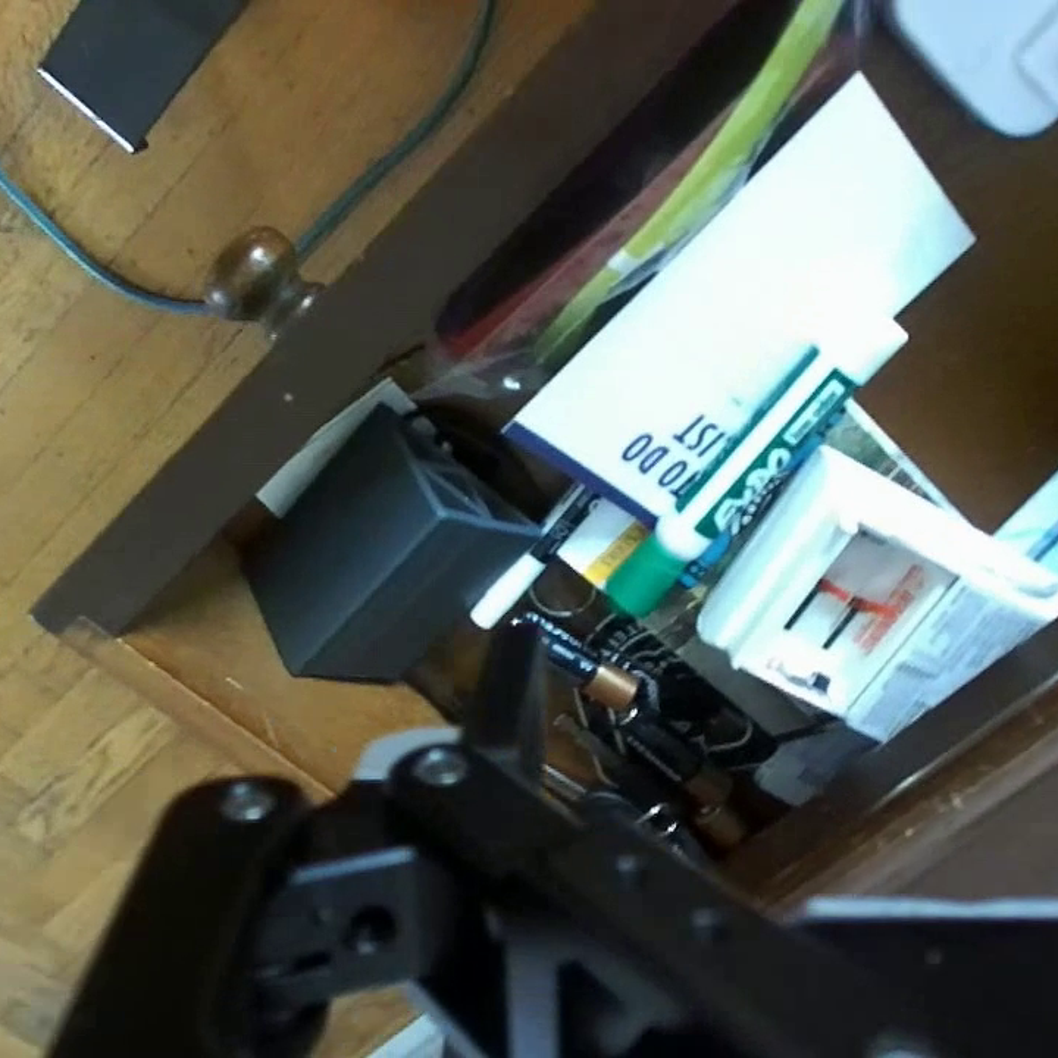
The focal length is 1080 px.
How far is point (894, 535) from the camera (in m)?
0.299
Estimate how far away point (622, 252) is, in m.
0.262
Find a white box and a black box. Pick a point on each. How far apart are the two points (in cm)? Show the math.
White box: pixel (873, 588), depth ≈ 32.2 cm
Black box: pixel (376, 550), depth ≈ 30.7 cm
Offset in the image plane ≈ 14.5 cm
Depth offset = 32.2 - 30.7 = 1.5 cm
Total distance = √(offset in the image plane² + depth offset²) = √(14.5² + 1.5²) = 14.6 cm
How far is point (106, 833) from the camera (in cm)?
112.8
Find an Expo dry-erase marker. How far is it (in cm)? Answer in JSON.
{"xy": [760, 469], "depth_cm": 31.8}
